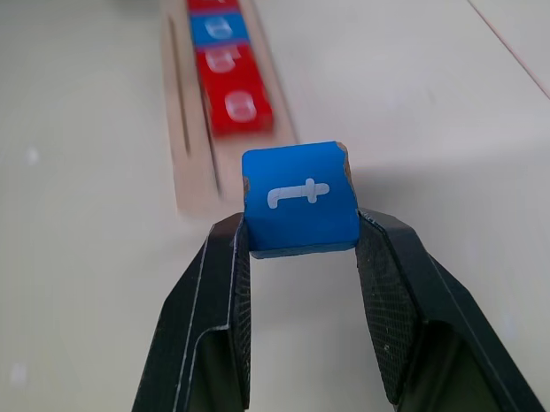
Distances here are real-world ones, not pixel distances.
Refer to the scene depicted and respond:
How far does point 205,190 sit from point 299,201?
7.9cm

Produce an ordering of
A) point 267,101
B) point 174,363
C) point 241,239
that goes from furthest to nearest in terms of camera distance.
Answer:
point 267,101 > point 241,239 > point 174,363

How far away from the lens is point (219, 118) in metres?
0.175

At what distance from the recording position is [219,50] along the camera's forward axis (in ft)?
0.638

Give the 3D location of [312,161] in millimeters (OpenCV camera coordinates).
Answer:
(11, -13, 104)

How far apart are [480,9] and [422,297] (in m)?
0.269

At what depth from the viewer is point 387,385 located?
72 mm

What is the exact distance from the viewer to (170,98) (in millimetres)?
188

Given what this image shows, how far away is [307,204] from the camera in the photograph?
0.318ft

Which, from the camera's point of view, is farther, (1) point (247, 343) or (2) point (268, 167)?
(2) point (268, 167)

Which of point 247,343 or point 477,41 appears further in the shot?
point 477,41

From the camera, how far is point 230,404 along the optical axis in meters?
0.066

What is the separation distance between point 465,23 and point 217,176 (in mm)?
205

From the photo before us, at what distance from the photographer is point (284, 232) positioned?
0.095 m

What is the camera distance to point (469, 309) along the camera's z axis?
0.201 ft

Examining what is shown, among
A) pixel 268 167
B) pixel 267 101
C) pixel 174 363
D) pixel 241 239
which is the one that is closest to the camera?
pixel 174 363

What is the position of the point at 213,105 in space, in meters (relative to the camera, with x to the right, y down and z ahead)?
(-0.032, -0.051, 0.178)

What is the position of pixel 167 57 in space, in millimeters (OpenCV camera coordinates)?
(-62, -86, 200)

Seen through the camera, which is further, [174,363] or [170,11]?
[170,11]

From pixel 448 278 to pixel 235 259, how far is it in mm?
41

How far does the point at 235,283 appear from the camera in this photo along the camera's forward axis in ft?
0.217

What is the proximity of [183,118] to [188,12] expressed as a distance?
0.080m
